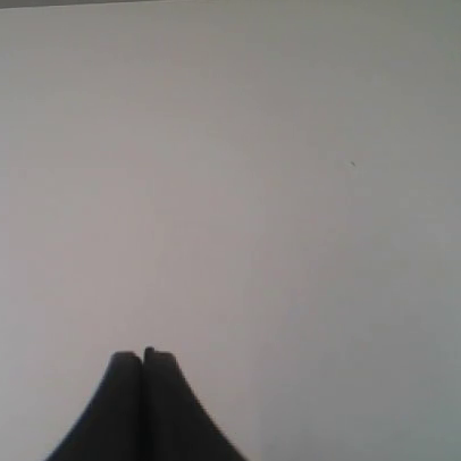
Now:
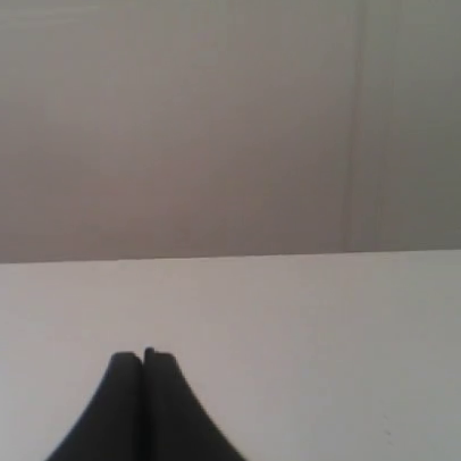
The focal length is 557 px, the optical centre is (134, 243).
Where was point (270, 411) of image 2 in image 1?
[237, 151]
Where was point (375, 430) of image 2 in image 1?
[343, 163]
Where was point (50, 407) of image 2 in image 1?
[2, 155]
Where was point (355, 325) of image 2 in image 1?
[334, 64]
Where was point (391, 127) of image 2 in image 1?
out of view
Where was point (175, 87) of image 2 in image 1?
out of view
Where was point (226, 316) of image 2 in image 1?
[194, 60]
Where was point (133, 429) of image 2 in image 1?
on the gripper
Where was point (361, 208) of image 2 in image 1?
out of view
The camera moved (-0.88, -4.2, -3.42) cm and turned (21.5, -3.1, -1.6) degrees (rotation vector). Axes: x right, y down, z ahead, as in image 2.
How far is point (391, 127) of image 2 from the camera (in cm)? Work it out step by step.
In image 1: out of view, so can't triangulate
Depth ≈ 75.0 cm
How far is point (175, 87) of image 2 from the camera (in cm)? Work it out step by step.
In image 1: out of view, so can't triangulate
Depth ≈ 74.1 cm
